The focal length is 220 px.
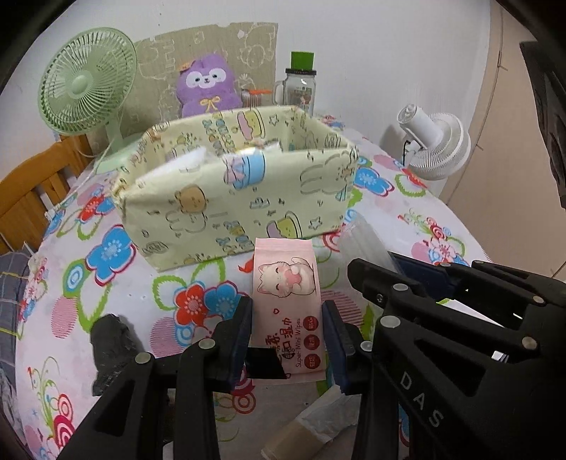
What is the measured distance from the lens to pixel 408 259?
11.7 cm

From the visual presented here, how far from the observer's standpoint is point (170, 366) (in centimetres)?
6.3

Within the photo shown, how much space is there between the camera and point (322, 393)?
13.0 centimetres

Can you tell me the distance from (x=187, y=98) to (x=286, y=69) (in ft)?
0.758

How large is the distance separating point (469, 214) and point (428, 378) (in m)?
1.348

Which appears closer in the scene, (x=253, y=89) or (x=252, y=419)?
(x=252, y=419)

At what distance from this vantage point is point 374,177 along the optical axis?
31.8cm

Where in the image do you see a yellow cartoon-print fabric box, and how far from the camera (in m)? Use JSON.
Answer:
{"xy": [241, 188], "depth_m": 0.142}

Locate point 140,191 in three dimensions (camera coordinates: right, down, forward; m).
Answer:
(-0.094, -0.036, 0.115)

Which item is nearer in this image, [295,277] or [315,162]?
[295,277]

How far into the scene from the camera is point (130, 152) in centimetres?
34.9

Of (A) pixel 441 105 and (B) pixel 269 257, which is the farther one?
(A) pixel 441 105

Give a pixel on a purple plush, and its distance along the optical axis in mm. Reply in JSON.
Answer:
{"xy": [209, 85], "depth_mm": 352}

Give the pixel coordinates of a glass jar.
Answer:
[301, 85]

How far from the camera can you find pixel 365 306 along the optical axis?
177 mm

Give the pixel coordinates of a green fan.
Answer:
(87, 92)

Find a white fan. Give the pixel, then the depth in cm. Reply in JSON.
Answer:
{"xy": [435, 145], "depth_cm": 54.9}

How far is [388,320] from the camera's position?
0.062 m

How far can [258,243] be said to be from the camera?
0.478 ft

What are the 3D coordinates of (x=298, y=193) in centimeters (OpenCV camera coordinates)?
(1.1, -4.3, 16.8)

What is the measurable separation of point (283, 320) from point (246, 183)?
0.091 m

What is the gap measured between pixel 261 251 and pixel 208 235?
0.056 meters
